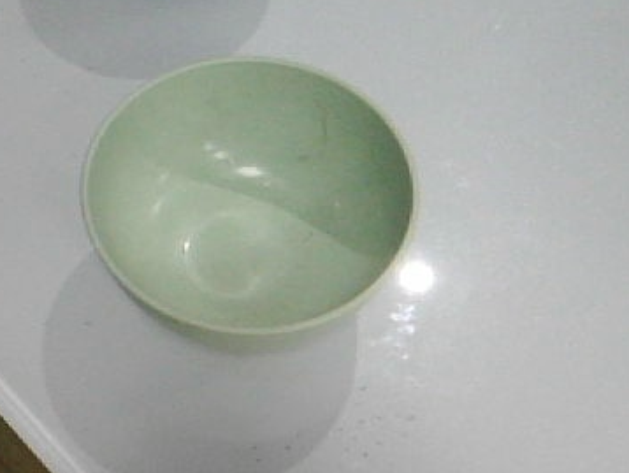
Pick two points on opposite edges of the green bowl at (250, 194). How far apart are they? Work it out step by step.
Actual size: about 12.9 cm
Edge pixels: (83, 196), (413, 196)
Size in the image = 413 - 83 = 330 px
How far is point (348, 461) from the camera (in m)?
0.355
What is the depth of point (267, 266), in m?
0.379
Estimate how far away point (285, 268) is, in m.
0.379
